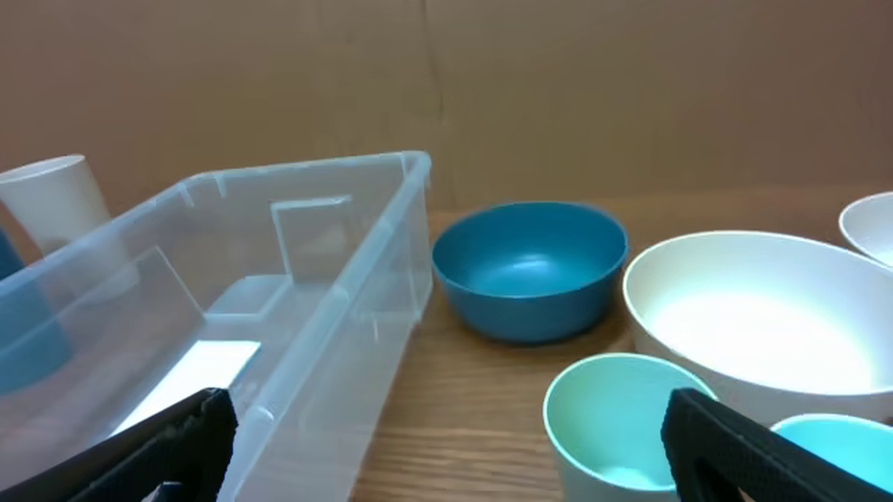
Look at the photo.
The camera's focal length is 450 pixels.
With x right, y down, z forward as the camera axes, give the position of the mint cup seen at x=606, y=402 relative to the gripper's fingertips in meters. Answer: 0.090, 0.049, 0.153
